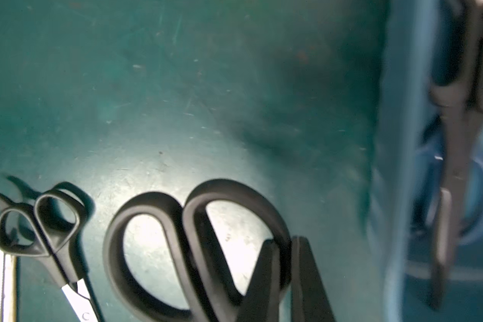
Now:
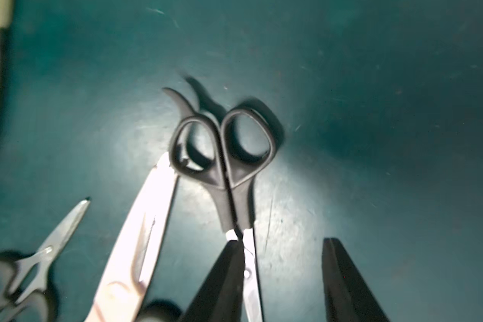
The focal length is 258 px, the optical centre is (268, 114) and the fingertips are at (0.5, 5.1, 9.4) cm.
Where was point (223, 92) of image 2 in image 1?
[38, 181]
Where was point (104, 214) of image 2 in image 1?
out of view
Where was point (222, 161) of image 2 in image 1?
[42, 235]
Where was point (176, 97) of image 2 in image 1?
out of view
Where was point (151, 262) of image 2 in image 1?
out of view
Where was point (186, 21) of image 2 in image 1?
out of view
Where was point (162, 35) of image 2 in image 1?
out of view
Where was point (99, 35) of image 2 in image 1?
out of view
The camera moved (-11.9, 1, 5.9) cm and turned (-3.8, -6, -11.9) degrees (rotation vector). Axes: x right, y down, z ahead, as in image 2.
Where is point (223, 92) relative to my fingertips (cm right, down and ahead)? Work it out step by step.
Match in image 1: (38, 181)
Lens distortion: small
With the camera's turn undone = (38, 181) rotated by (3.8, 6, 11.9) degrees = (78, 117)
Parallax in x = 78 - 223 = -145 px
Pixels from centre = 78 - 268 = -190 px
Depth = (focal length × move right - pixels from centre × move ahead) / parallax = (258 × (-11.9) - (-190) × 5.9) / (-145) = (-3070.2 - (-1121)) / (-145) = -1949.2 / (-145) = 13.4 cm
Right of the camera = (x - centre x) × depth / focal length = (223 - 268) × 13.4 / 258 = -2.3 cm
Down from the camera = (y - centre y) × depth / focal length = (92 - 114) × 13.4 / 258 = -1.1 cm
From the fingertips = (right, down, depth) - fingertips = (-2.3, -1.1, 13.4) - (0.5, 5.1, 9.4) = (-2.8, -6.2, 4.0) cm
Is that point where the fingertips would close? no
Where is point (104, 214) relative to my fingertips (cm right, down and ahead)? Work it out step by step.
Match in image 1: out of view, so can't triangulate
Depth by eye ≈ 15.4 cm
Right of the camera ≈ -9.8 cm
Down from the camera ≈ 5.6 cm
From the fingertips = (right, down, depth) - fingertips = (-9.8, 5.6, 15.4) - (0.5, 5.1, 9.4) = (-10.3, 0.5, 6.0) cm
Is that point where the fingertips would close? no
